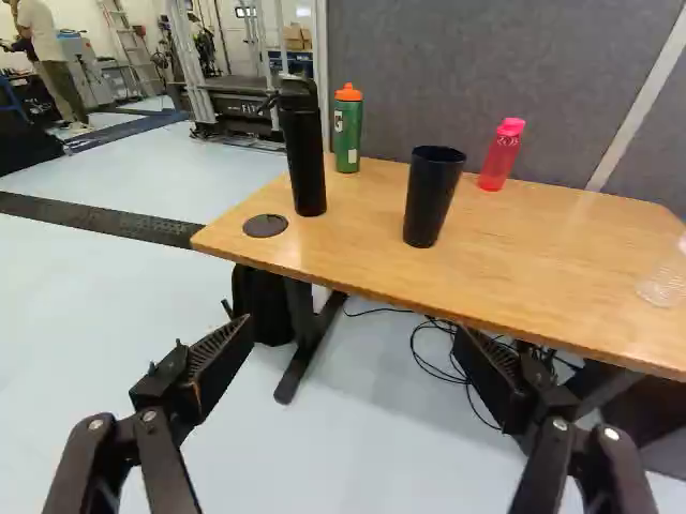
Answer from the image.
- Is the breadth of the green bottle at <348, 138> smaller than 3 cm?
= Nope.
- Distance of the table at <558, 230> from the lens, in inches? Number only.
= 21.6
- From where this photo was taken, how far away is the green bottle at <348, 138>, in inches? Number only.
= 27.3
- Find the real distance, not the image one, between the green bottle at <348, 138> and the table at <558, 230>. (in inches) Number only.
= 21.6
